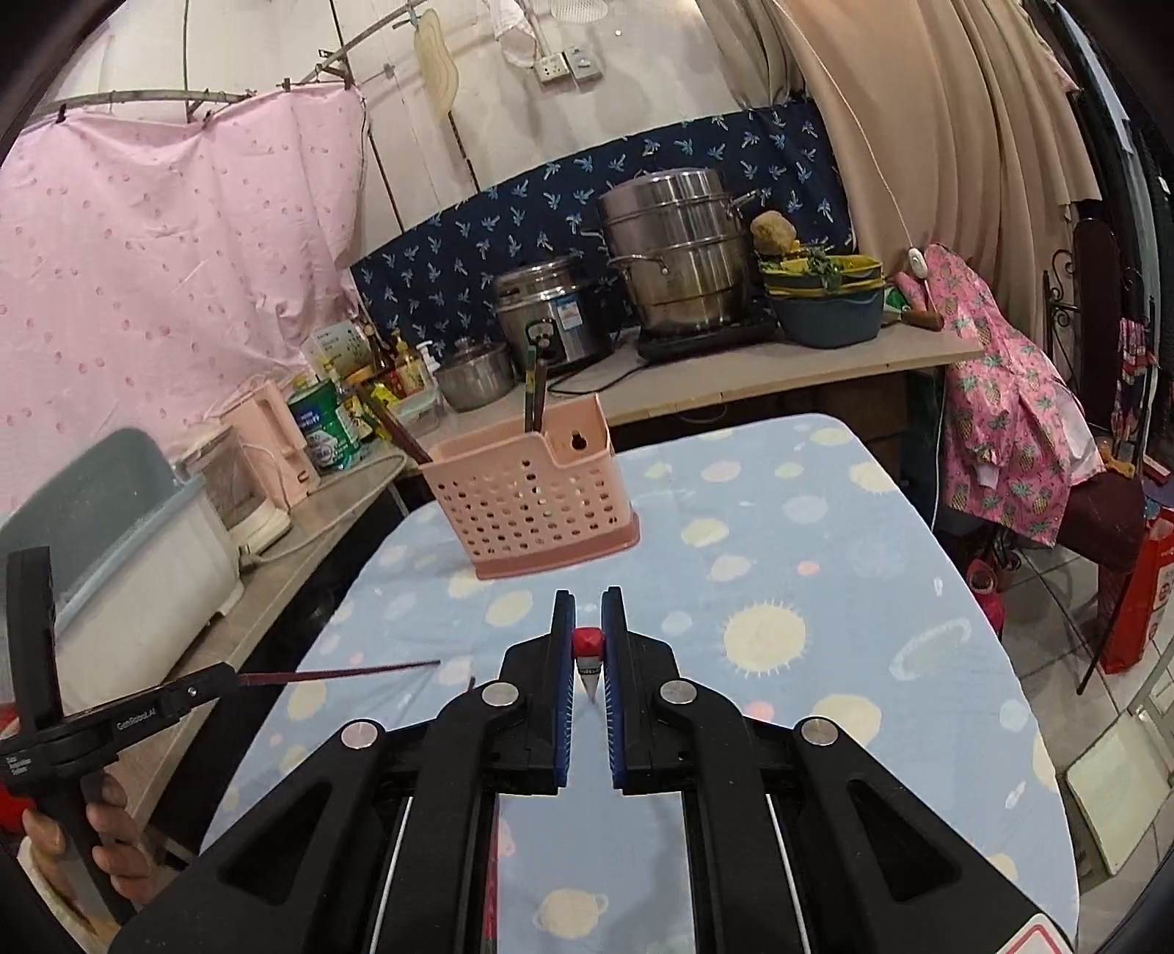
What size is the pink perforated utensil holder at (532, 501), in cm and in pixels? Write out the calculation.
Physical size ≈ 15.8 cm
Edge pixels: (505, 421), (553, 568)
Size in the image = √((553 − 505)² + (568 − 421)²) = 155 px
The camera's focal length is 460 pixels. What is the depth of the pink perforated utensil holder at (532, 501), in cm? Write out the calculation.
Depth = focal length × physical size ÷ size in the image = 460 × 15.8 ÷ 155 = 46.9 cm
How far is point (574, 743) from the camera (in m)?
0.279
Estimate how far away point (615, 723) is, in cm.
7.3
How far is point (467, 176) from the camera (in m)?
1.085
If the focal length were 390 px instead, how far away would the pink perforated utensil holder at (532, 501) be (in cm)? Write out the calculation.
Depth = focal length × physical size ÷ size in the image = 390 × 15.8 ÷ 155 = 39.8 cm
